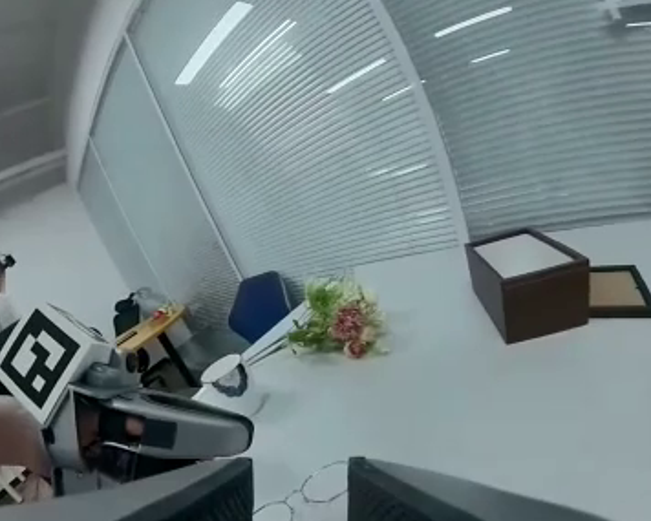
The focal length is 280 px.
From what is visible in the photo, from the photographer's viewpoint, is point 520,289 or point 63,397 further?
point 520,289

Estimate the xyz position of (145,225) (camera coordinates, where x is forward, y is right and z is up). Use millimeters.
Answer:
(1887, -1343, 317)

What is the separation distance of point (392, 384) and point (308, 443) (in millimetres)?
141

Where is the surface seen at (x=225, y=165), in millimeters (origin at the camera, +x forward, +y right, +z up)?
(1212, -436, 441)

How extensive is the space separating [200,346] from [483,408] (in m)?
2.477

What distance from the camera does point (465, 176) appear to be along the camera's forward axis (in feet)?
2.458

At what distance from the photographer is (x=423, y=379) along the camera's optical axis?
341 mm

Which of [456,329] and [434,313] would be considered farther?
[434,313]

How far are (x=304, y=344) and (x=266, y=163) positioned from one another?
81.5 cm

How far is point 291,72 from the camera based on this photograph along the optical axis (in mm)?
883

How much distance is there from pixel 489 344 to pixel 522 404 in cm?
12.2

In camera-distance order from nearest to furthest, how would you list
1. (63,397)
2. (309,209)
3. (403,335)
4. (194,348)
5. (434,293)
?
(63,397)
(403,335)
(434,293)
(309,209)
(194,348)

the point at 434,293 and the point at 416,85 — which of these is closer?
the point at 434,293

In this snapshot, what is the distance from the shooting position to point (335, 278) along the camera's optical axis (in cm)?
53.1

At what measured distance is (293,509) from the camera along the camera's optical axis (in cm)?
20.8

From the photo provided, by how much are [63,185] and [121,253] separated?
4.200 ft

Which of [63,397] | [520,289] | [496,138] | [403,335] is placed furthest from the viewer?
[496,138]

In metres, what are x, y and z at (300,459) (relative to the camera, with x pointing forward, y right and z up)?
(0.273, -0.026, -0.235)

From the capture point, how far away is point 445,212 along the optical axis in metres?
0.806

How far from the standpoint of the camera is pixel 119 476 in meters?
0.131

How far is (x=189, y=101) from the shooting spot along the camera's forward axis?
1166mm

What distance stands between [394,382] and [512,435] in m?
0.173

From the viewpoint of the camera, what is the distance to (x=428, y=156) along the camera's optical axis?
2.545 ft
